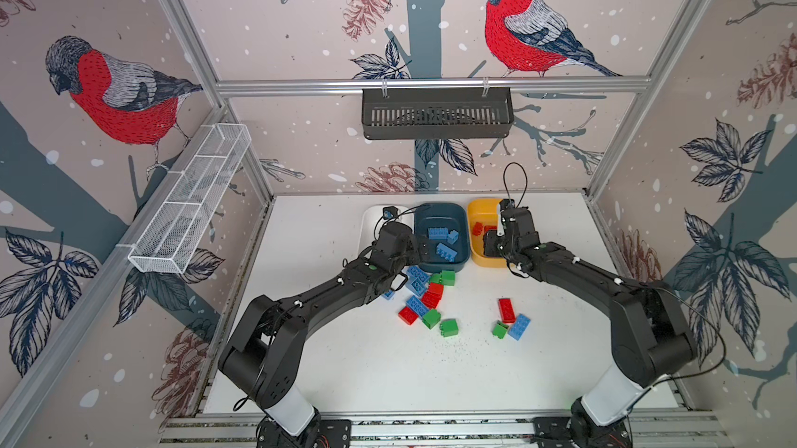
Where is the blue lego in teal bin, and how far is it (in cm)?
(436, 232), 109.8 cm
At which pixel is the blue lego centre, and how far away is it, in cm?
(415, 302), 94.5 cm
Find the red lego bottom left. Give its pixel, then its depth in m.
(406, 314), 0.921 m
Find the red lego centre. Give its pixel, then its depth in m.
(431, 298), 0.950 m
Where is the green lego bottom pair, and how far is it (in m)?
(449, 326), 0.894 m
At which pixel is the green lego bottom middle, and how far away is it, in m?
(432, 317), 0.906 m
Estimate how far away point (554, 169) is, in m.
1.209
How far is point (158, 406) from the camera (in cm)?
75.0
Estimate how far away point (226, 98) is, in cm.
97.1
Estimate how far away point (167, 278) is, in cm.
78.6
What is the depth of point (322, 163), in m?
1.174
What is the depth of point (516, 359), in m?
0.861
